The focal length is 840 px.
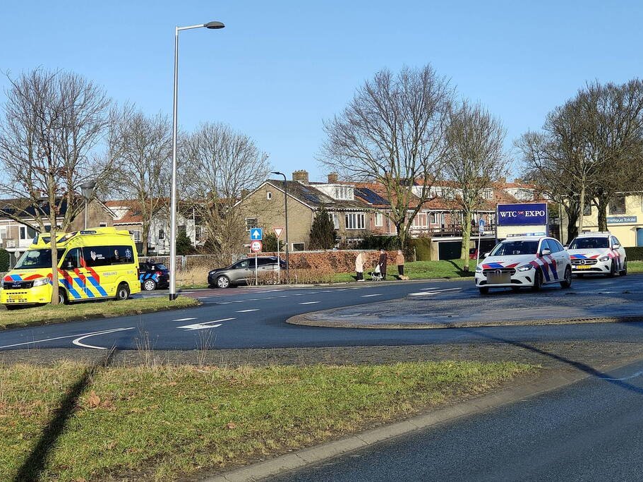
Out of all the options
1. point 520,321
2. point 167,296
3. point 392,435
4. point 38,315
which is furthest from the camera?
point 167,296

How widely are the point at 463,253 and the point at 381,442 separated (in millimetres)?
60970

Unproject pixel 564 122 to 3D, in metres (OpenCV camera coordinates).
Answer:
(16.66, -8.13, 57.30)

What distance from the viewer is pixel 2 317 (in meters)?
22.3

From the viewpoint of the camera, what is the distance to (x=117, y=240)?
1183 inches

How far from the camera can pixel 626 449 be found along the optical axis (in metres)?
6.54

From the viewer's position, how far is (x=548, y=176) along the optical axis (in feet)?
189

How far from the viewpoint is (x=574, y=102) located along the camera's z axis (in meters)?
57.4

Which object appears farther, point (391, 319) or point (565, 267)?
point (565, 267)

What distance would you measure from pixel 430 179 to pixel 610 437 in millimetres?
54317

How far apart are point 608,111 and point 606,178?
190 inches

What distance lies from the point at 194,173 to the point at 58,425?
61086mm

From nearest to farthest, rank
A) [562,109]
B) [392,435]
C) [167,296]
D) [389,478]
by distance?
[389,478] → [392,435] → [167,296] → [562,109]

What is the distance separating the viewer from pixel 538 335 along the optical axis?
13966 mm

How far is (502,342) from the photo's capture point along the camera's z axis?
12959 millimetres

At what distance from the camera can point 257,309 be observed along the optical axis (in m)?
24.1

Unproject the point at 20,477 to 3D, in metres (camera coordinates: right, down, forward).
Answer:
(-2.03, 1.60, 5.65)

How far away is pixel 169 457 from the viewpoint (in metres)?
6.25

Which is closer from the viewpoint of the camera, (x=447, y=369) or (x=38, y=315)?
(x=447, y=369)

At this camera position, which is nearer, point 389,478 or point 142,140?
point 389,478

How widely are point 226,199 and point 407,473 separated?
61756 mm

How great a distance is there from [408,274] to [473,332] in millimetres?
32904

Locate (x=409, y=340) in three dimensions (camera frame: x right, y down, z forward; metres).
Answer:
(1.50, 1.69, 14.16)
